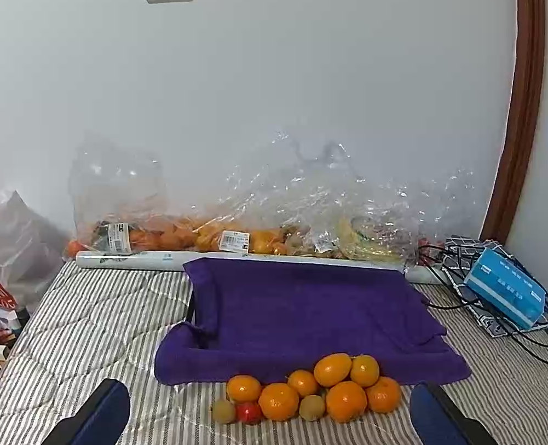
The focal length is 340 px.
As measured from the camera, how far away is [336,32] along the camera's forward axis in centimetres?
57.6

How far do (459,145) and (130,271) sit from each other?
0.745 metres

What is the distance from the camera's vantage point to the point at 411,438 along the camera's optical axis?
0.282 meters

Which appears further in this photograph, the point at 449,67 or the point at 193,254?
the point at 449,67

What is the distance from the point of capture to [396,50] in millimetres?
598

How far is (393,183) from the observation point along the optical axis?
2.326ft

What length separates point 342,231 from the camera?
0.605 meters

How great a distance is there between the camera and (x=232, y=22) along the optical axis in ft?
1.808

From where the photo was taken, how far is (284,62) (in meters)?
0.591

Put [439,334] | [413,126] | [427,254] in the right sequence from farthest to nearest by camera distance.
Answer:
[413,126], [427,254], [439,334]

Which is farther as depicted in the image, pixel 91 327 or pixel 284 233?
pixel 284 233

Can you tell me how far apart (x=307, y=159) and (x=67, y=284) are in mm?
503

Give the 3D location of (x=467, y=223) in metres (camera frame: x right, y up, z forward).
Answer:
(0.500, 0.018, 0.774)

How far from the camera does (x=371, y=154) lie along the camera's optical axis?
68.1 centimetres

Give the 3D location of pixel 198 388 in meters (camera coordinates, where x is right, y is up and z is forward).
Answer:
(-0.084, -0.181, 0.332)

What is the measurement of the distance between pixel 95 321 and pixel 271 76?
51.6cm

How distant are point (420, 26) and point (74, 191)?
2.328 ft

